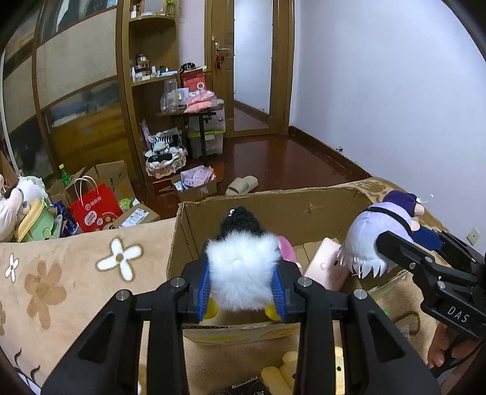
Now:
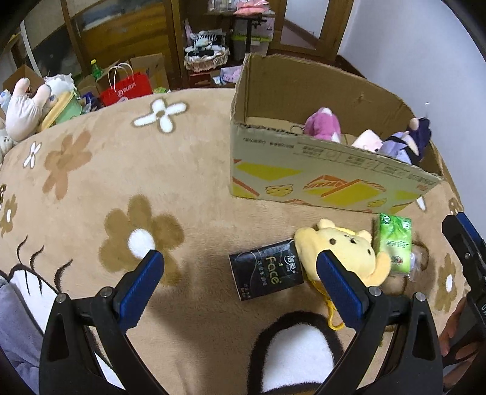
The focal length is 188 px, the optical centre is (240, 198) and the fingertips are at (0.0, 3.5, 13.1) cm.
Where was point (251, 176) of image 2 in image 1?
[206, 340]
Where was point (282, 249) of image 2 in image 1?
[250, 388]
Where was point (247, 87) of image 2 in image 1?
[189, 234]
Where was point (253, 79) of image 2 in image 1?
[193, 227]
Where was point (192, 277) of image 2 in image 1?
out of view
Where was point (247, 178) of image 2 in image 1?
[203, 339]
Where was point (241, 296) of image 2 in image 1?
out of view
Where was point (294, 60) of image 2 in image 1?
[227, 199]
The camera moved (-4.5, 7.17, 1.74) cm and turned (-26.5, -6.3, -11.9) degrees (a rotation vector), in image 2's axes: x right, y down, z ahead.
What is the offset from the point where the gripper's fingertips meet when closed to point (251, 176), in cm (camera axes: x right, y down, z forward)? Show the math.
Match in image 1: (206, 340)
Lens distortion: too large to triangulate
Depth by eye ~ 17.2 cm
Right of the camera = (x - centre x) * depth / focal length = (251 - 240) * 17.2 / 188 = 1.0 cm
Down from the camera = (y - centre y) * depth / focal length = (176 - 198) * 17.2 / 188 = -2.0 cm
Offset = (right, down, depth) - fingertips = (1.0, -2.0, 17.2) - (0.0, 3.5, 13.1) = (1.0, -5.5, 4.1) cm
Would closing now pinch that exact spot? no
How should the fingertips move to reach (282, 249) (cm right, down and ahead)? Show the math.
Match in image 1: (250, 388)
Lens distortion: too large to triangulate
Depth by eye ~ 17.0 cm
Right of the camera ~ 3.9 cm
Down from the camera ~ 4.9 cm
Offset = (right, down, depth) - fingertips = (3.9, 4.9, 17.0) - (0.0, 3.5, 13.1) = (3.9, 1.4, 3.9) cm
Would closing now pinch that exact spot? no
